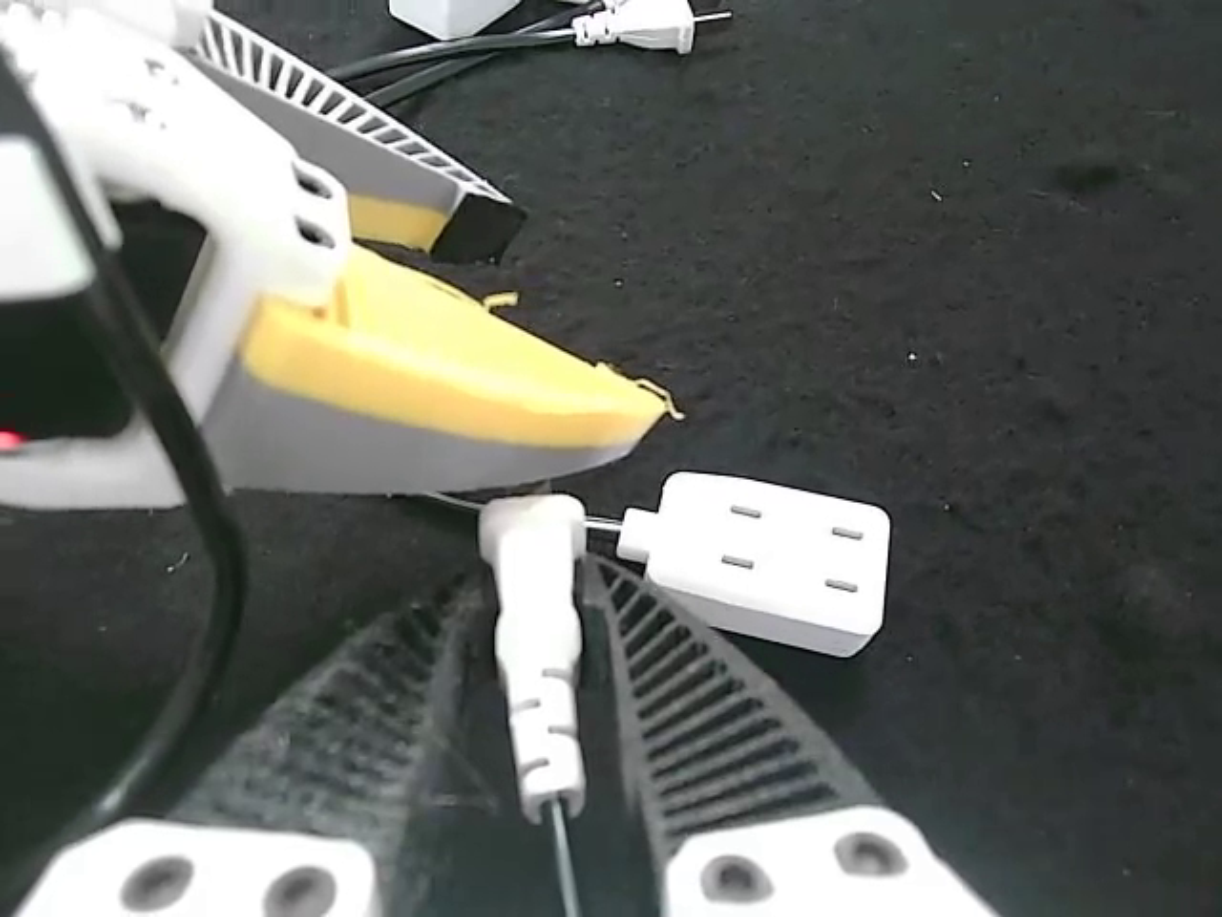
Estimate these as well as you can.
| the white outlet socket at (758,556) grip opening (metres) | 0.032 |
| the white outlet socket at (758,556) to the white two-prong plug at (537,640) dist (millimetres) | 81 |
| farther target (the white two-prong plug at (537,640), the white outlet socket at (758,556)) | white outlet socket |
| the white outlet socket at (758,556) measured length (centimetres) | 5.7 |
